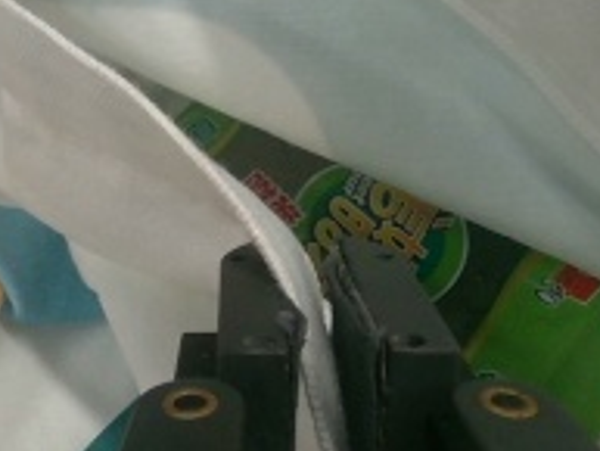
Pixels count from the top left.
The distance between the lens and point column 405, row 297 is 9 centimeters.
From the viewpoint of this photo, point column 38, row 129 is 14 centimeters away.
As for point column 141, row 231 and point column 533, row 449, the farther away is point column 141, row 231.
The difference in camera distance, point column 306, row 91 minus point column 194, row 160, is 6 centimeters.
